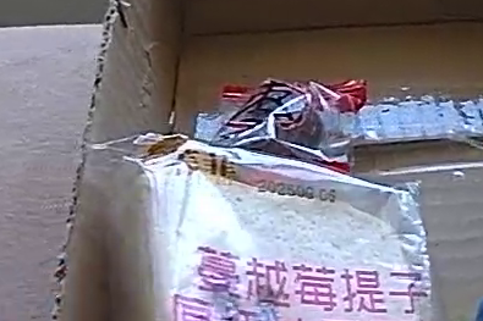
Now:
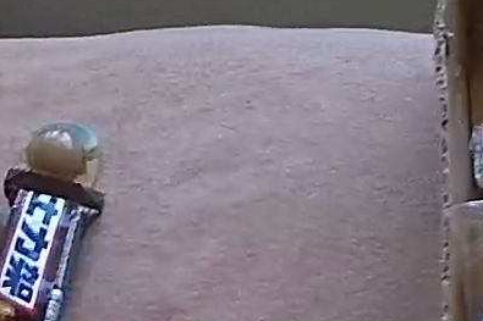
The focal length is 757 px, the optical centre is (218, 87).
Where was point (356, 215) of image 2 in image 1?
[53, 190]
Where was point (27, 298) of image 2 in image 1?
out of view
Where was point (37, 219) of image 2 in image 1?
out of view
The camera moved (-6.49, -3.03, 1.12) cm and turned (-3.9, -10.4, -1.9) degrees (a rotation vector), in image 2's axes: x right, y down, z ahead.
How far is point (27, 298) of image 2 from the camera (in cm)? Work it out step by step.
In image 1: out of view, so can't triangulate
Depth ~ 25.9 cm
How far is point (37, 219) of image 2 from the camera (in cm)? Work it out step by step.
In image 1: out of view, so can't triangulate
Depth ~ 28.5 cm
